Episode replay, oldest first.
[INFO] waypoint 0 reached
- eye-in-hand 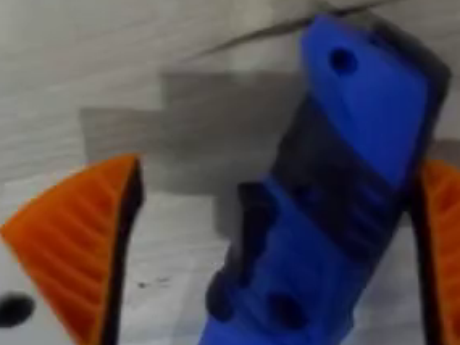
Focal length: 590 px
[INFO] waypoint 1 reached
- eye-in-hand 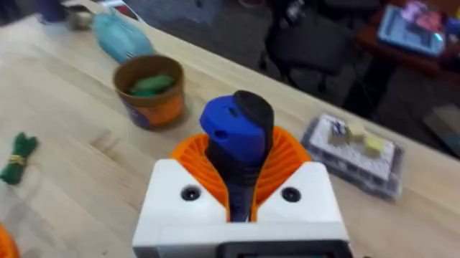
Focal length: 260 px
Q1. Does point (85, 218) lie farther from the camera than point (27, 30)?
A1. no

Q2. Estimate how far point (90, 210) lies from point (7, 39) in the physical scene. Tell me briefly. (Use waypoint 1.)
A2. Roughly 56 centimetres.

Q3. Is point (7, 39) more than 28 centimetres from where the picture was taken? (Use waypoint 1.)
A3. yes

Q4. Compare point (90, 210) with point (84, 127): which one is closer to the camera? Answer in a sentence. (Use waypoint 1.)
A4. Point (90, 210) is nearer the lens.

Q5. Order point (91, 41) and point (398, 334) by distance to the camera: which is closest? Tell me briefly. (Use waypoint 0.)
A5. point (91, 41)

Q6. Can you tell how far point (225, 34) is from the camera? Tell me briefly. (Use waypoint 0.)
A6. 18 centimetres.

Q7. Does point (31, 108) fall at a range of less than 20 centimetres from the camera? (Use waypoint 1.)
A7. no

